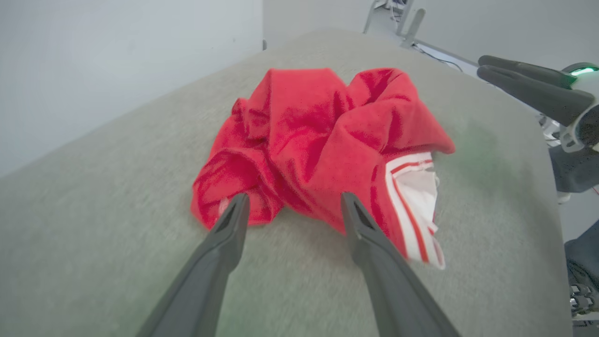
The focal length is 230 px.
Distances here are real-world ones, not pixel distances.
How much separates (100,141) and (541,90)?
42.9 cm

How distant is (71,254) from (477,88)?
53.6cm

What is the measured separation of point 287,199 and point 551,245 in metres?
0.242

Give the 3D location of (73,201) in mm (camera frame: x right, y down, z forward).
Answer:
(-170, 30, 169)

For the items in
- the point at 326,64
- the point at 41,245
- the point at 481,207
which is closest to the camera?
the point at 41,245

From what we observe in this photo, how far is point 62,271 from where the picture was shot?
0.136 metres

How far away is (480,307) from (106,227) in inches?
10.37

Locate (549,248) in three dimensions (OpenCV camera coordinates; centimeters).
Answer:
(22.3, 7.7, 19.1)

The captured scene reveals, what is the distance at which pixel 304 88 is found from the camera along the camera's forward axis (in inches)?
6.94

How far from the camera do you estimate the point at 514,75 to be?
9.32 inches

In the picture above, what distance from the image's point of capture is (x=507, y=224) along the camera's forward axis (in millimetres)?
197

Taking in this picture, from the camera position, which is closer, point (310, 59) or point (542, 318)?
point (542, 318)

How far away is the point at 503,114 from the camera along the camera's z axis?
0.330 meters

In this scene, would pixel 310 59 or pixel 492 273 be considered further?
pixel 310 59

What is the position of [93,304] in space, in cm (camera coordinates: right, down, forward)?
(-11.9, 8.3, 12.7)

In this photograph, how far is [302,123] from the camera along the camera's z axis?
17.7 centimetres

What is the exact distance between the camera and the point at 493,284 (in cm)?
16.0

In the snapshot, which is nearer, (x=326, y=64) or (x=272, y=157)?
(x=272, y=157)

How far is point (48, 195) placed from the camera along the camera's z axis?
0.559ft

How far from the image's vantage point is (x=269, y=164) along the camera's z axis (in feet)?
0.557

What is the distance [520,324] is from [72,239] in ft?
1.020

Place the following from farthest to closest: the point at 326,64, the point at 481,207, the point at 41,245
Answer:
the point at 326,64
the point at 481,207
the point at 41,245

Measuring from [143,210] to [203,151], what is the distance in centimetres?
6.9
